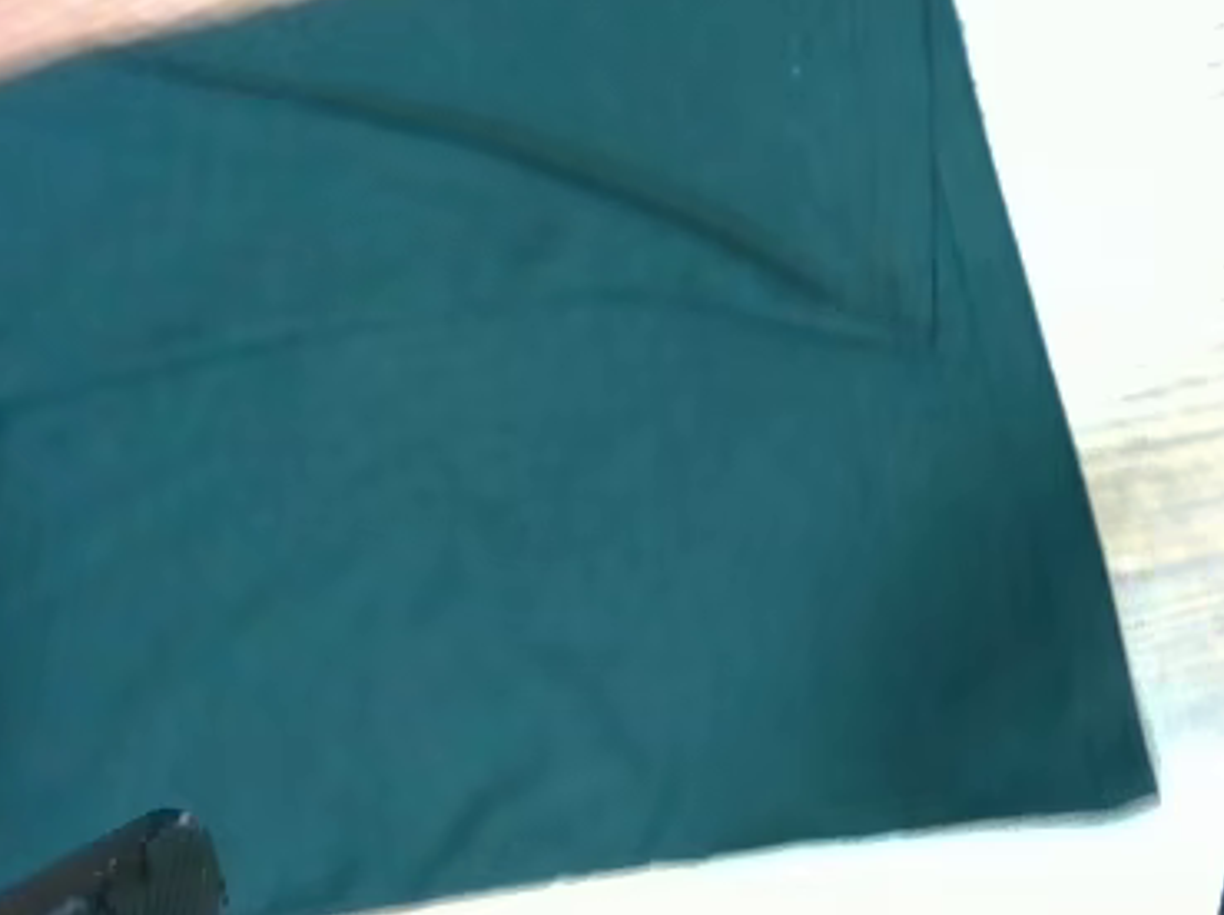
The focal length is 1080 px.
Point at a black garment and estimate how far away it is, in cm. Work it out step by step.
Position in the image: (373, 455)
Opposite edges: (300, 3), (429, 895)
Size in the image = √((429 - 300)² + (895 - 3)²) = 901 px
Real size ≈ 34.0 cm
Distance from the camera = focal length · real size / size in the image = 1080 · 34.0 / 901 = 40.8 cm
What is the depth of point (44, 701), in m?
0.45
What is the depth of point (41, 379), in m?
0.43
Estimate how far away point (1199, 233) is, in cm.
33.7
